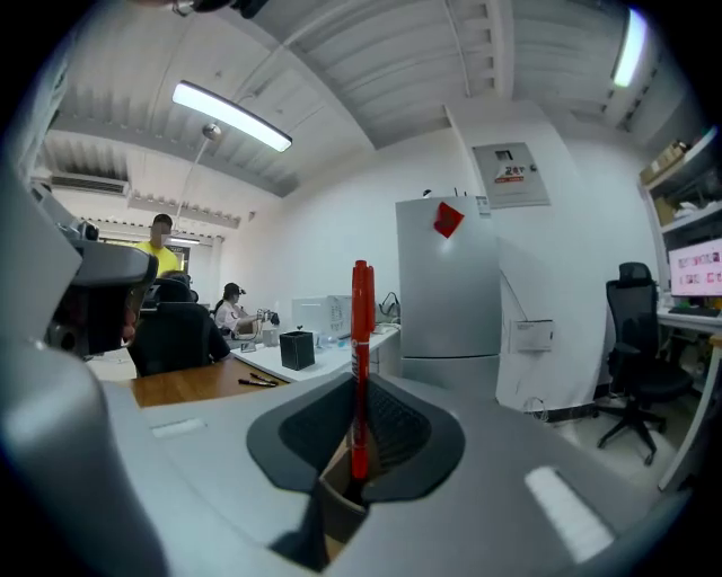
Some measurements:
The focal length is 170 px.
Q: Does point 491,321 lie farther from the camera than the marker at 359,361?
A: Yes.
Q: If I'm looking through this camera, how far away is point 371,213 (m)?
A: 1.676
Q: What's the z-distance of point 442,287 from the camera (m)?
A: 0.786
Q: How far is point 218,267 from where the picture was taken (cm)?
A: 373.0
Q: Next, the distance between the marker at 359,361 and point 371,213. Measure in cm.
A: 177.7
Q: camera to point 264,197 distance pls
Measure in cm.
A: 259.6
